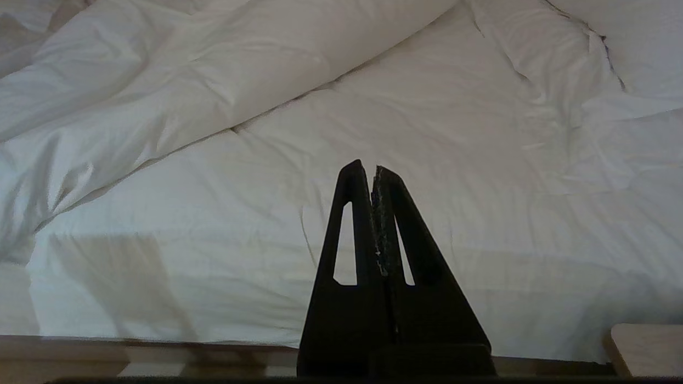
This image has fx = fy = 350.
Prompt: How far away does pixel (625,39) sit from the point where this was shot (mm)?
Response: 448 mm.

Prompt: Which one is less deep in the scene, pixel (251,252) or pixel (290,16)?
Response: Pixel (251,252).

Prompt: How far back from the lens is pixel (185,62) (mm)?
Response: 568 mm.

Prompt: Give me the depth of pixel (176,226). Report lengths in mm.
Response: 423 mm.

